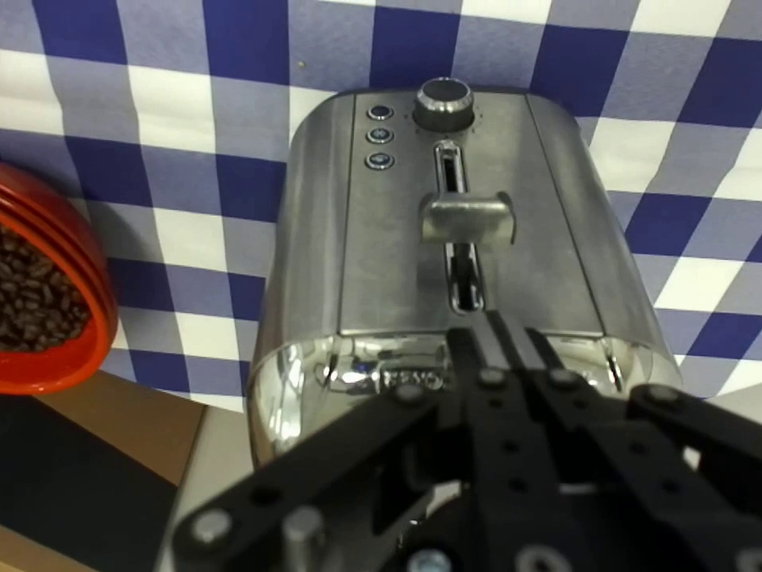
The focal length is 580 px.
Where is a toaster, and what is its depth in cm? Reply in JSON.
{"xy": [450, 223], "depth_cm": 17.8}
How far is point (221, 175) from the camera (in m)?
0.328
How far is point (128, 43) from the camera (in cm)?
28.3
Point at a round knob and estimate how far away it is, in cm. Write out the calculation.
Location: (443, 106)
Endpoints: (415, 104), (472, 104)
Apparent span = 472 - 415 = 57 px
Physical span ≈ 2.4 cm
Depth = focal length · physical span / apparent span = 580 · 2.4 / 57 = 24.4 cm
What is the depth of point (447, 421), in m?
0.122
